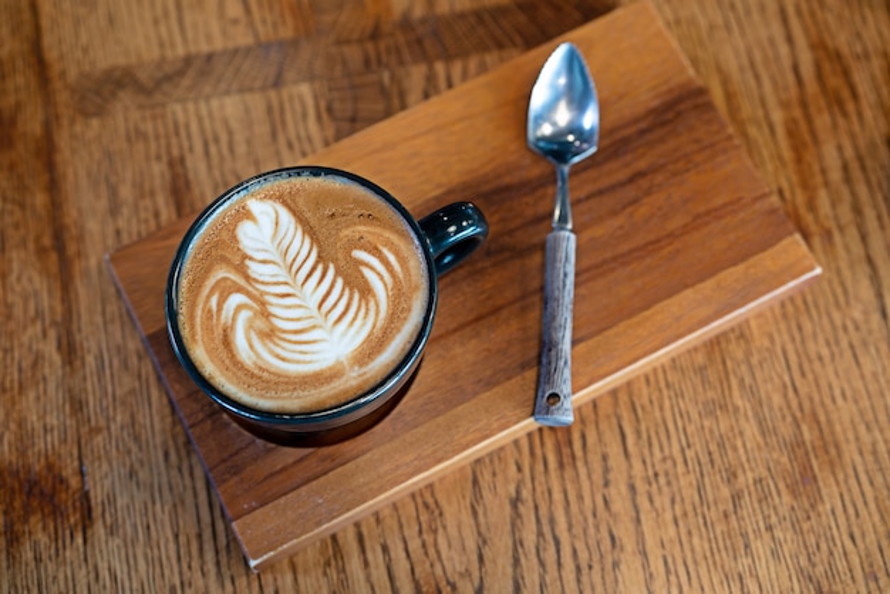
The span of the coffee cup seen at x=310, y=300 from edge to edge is 9.4 cm.
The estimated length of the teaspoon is 14.9 cm.
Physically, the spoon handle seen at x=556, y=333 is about 7.2 cm in length.
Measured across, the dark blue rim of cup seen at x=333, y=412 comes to 9.2 cm.
